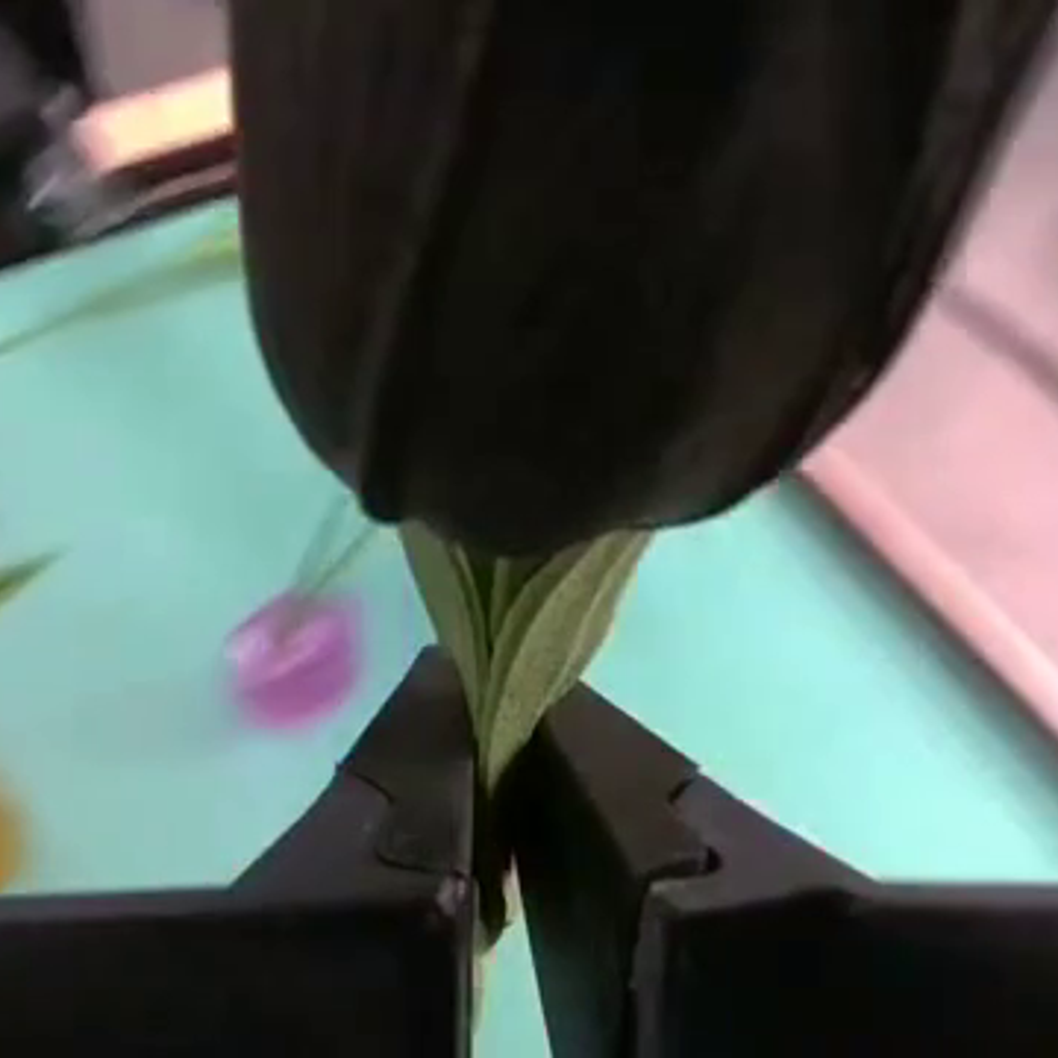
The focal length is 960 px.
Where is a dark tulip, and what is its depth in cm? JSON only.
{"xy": [601, 204], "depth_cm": 5.9}
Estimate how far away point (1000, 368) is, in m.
2.019
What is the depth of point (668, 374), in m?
0.066
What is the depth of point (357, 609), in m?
0.581
